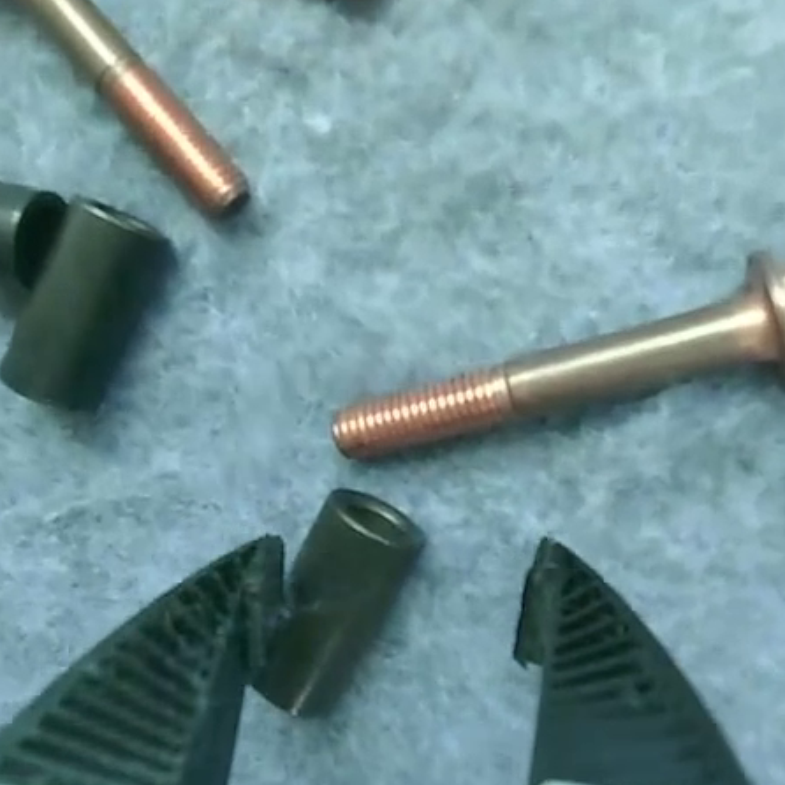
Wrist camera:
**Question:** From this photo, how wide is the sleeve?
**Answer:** 1.6cm

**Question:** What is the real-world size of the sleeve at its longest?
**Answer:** 3.7cm

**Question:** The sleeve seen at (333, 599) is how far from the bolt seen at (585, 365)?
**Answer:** 5.2cm

